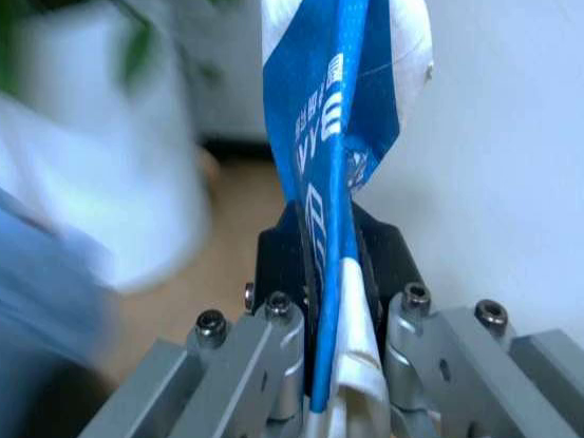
Next, the distance between pixel (527, 8) and pixel (226, 32). Give it in mm. Roughly is fine.
846 mm.
Pixel (465, 141) is how far from the camera? Give it in mm. Roughly is fine.
273 mm.
From pixel (539, 143), how far is pixel (465, 141)? Give it in mm. Roughly is fine.
50 mm.
Depth to pixel (527, 8), please. Give it in mm. Roughly is fine.
220 mm.
